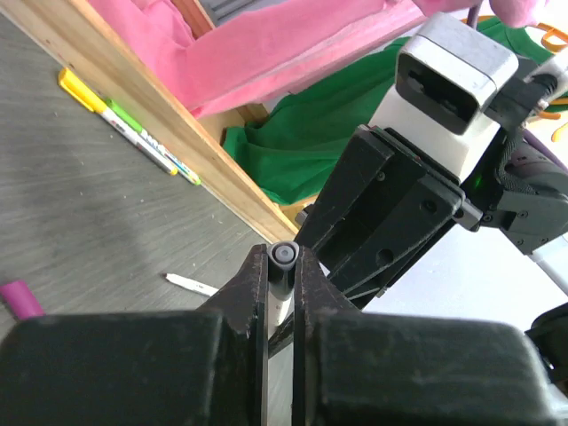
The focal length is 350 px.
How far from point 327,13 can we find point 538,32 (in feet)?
1.306

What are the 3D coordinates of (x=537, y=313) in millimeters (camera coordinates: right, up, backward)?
(523, -205, -710)

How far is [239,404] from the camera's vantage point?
0.056 m

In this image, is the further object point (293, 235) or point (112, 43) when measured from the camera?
point (293, 235)

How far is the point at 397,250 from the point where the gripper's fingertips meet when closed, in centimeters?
6.2

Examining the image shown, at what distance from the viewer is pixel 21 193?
22.5 centimetres

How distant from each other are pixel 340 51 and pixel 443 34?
0.984 ft

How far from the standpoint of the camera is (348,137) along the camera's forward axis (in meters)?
0.497

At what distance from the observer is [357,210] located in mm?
200

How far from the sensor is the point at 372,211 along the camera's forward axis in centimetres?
19.4

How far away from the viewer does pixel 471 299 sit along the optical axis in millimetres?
744

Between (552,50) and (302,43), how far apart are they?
14.32 inches

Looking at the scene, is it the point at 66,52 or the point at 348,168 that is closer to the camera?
the point at 348,168

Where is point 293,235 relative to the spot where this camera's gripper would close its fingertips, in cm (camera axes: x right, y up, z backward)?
(1.8, -1.9, -43.7)

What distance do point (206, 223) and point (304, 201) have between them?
276 mm

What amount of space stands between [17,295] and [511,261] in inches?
31.40

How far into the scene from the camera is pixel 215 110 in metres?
0.437

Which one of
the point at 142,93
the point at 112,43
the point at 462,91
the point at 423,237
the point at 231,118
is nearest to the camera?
the point at 462,91

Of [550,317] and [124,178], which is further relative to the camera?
[550,317]

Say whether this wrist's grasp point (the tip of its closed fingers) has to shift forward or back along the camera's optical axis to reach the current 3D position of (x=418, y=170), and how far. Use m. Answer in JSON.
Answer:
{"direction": "forward", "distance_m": 0.024}

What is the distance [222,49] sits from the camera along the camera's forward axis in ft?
1.156

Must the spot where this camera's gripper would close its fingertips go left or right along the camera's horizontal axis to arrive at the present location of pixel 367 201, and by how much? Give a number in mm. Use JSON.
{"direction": "right", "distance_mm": 49}

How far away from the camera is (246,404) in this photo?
0.203 ft

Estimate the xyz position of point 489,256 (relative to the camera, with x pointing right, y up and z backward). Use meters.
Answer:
(0.424, -0.087, -0.712)

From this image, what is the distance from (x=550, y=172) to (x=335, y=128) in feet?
1.086

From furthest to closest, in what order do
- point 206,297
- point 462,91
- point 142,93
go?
1. point 206,297
2. point 142,93
3. point 462,91

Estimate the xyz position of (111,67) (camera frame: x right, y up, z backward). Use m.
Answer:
(-0.146, 0.124, -0.291)
